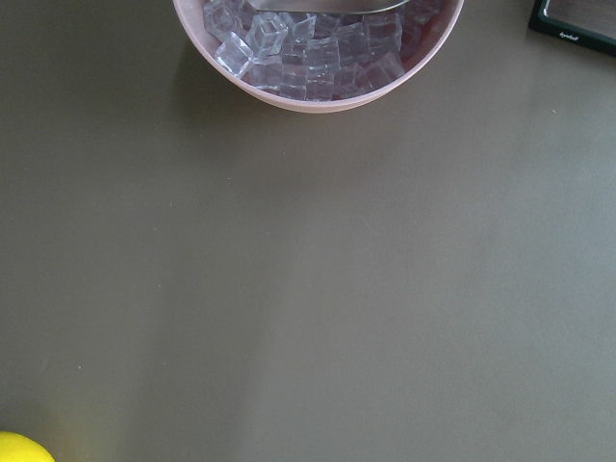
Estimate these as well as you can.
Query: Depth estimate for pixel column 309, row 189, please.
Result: I'd say 38.2 centimeters.
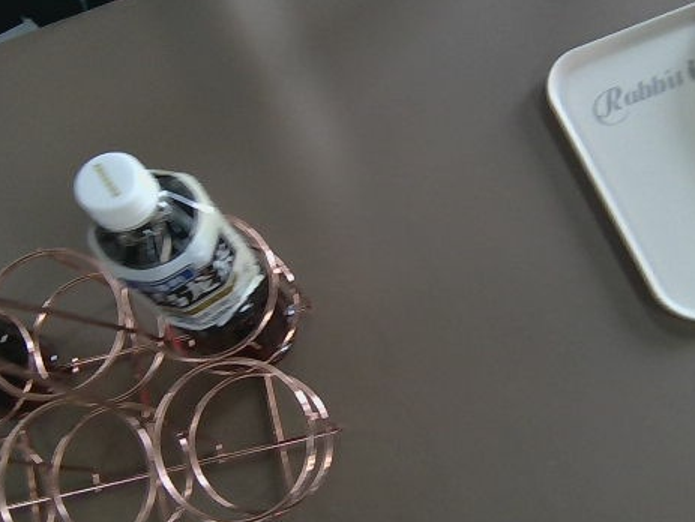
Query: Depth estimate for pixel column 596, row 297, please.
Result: I'd say 48.1 centimeters.
